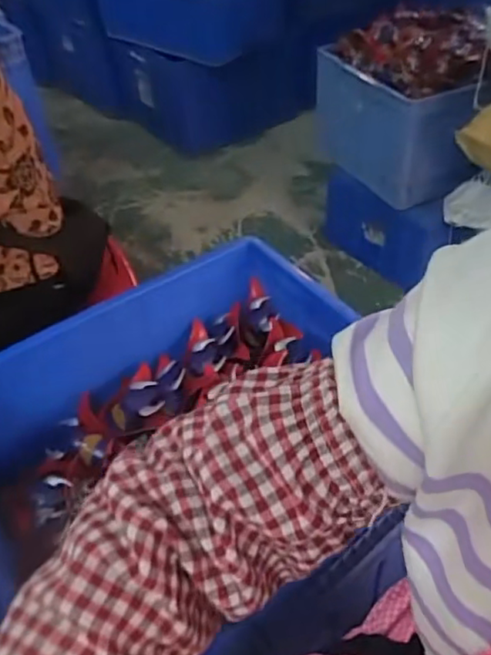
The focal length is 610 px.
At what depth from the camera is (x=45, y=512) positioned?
2.701ft

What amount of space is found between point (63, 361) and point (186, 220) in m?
1.212

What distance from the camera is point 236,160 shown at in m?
2.195

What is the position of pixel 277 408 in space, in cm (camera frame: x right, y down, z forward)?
(1.6, 3.9, 28.8)

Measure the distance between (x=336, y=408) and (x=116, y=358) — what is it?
26.48 inches

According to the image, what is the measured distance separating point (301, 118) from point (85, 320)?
1987 mm

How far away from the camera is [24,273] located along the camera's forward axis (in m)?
0.862

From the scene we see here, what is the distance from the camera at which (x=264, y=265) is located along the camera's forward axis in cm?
92.6

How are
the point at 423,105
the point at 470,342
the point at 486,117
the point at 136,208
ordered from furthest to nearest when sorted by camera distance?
1. the point at 136,208
2. the point at 423,105
3. the point at 486,117
4. the point at 470,342

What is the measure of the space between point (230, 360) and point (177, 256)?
3.474 ft

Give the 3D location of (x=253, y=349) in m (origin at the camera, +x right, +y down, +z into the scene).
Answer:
(0.015, 0.037, 0.982)

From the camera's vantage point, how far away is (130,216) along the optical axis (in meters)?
2.017

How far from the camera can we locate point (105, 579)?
29.2cm

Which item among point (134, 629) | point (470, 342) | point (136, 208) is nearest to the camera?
point (470, 342)

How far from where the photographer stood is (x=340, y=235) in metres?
1.851

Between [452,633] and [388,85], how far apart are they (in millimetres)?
1406

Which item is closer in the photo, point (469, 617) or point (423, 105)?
point (469, 617)

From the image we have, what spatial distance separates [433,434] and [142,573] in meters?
0.154

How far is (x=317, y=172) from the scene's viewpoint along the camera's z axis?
2.194 meters

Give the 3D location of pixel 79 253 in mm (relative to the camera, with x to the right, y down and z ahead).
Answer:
(-255, -114, 1002)

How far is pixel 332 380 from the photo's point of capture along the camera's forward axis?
28.4 centimetres

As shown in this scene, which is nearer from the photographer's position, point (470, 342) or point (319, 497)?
point (470, 342)

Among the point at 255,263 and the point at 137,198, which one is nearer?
the point at 255,263
